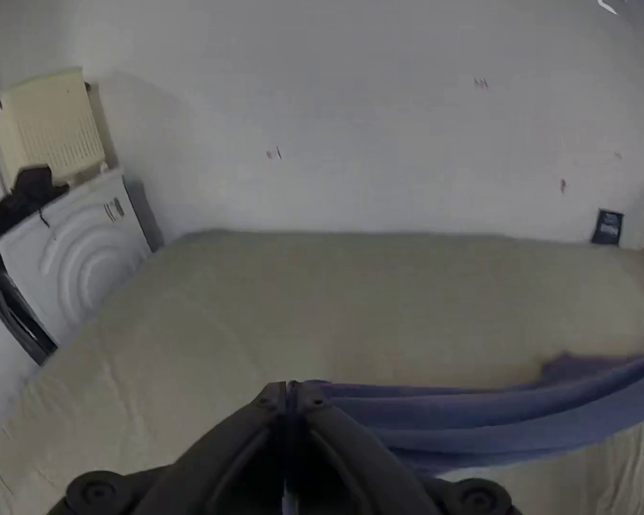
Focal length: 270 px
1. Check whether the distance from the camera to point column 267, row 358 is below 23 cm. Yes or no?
no
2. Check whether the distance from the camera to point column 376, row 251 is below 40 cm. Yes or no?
no
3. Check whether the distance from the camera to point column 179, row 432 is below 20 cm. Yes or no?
no
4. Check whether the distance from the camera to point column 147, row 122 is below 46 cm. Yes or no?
no
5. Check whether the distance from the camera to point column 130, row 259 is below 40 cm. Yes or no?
no
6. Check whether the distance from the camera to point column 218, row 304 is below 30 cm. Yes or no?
no
